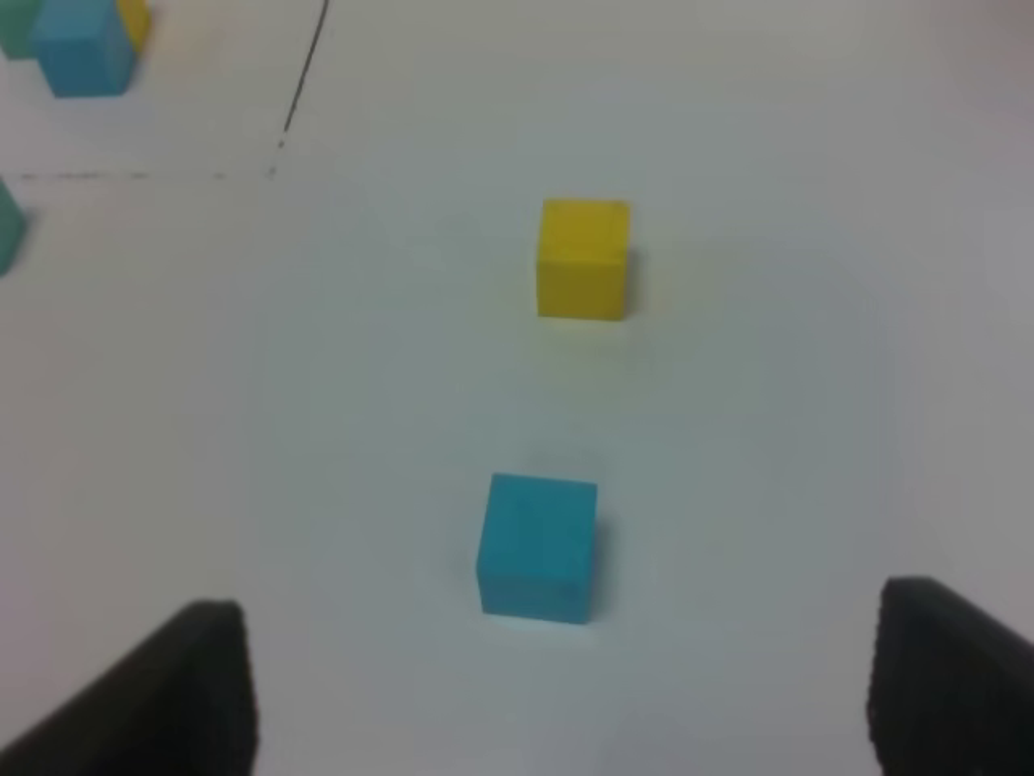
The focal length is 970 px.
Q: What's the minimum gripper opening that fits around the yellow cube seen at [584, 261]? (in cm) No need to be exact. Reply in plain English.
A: The width across the yellow cube seen at [584, 261] works out to 4 centimeters.
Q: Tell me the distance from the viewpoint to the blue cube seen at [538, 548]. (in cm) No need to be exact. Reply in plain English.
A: The blue cube seen at [538, 548] is at a depth of 34 centimeters.
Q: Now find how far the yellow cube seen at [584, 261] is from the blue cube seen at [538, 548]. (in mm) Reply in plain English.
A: The yellow cube seen at [584, 261] lies at a distance from the blue cube seen at [538, 548] of about 145 millimeters.
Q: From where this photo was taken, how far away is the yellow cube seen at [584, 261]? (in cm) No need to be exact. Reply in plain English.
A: Relative to the camera, the yellow cube seen at [584, 261] sits at a depth of 43 centimeters.
